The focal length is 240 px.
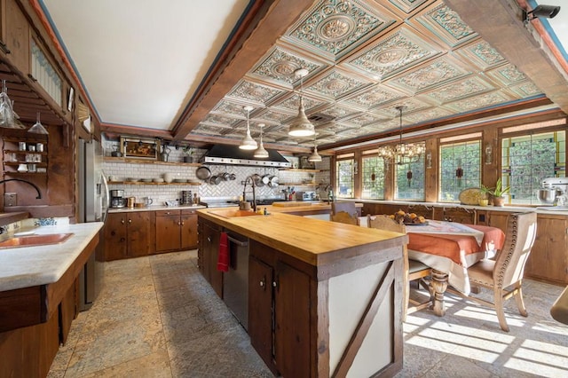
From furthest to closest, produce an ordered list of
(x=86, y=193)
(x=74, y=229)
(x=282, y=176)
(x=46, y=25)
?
(x=282, y=176)
(x=86, y=193)
(x=74, y=229)
(x=46, y=25)

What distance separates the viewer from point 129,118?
4.18m

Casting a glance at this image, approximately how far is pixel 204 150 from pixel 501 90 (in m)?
5.62

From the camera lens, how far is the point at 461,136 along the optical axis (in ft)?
15.1

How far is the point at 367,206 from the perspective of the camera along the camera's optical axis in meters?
5.92

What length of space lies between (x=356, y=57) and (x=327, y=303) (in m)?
2.18

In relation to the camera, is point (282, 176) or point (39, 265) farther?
point (282, 176)

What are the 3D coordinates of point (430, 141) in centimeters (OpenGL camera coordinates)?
(308, 100, -504)

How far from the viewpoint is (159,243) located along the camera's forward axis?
4.70 m

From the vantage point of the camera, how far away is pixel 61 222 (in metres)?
2.31

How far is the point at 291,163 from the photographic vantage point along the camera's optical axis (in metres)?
7.27

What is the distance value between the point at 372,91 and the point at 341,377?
3055mm

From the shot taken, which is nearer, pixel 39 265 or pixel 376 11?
pixel 39 265

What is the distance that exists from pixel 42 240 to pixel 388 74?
11.5 feet

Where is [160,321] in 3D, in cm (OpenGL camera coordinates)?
(-122, -131, -236)

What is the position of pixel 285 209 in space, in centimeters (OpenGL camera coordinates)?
(2, -34, -394)

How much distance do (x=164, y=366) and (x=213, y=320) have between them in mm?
636

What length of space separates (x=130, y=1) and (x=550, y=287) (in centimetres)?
553

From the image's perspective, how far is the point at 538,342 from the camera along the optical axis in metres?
2.01

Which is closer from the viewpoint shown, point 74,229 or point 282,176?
point 74,229

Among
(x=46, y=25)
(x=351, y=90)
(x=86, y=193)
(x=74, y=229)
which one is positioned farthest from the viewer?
(x=351, y=90)

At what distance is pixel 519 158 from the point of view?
3.93 meters

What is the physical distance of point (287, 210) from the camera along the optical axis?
393 cm
